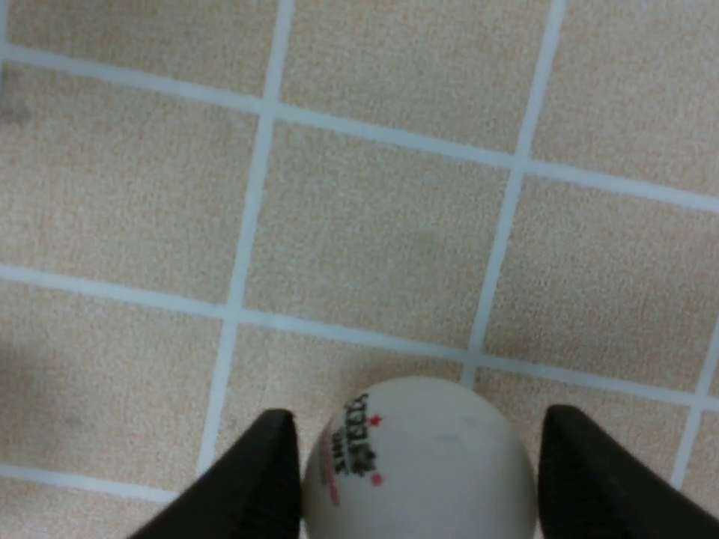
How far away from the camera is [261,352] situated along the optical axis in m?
0.133

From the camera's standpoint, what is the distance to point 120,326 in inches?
5.19

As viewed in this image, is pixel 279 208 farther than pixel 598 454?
Yes

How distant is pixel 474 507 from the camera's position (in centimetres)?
9.9

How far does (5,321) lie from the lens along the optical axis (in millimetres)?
131

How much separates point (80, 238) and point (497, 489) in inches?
3.41

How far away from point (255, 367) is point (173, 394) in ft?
0.054

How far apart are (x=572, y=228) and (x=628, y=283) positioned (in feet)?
0.053

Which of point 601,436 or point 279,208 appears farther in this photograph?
point 279,208

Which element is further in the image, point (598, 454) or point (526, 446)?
point (526, 446)

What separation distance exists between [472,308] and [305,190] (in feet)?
0.130

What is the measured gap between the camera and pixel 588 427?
0.102 meters

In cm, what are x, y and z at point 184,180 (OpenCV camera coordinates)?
(-3.2, -1.6, 12.8)

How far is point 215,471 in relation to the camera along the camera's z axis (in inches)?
3.68

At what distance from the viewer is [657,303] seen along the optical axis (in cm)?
13.3

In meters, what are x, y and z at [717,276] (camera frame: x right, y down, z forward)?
(0.071, 0.001, 0.132)

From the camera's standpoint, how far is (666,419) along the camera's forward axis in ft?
0.447

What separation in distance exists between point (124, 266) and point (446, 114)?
66 millimetres

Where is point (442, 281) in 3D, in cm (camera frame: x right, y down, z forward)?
(1.6, 0.2, 13.1)

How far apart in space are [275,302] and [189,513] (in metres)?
0.054

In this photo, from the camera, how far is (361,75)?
125 millimetres
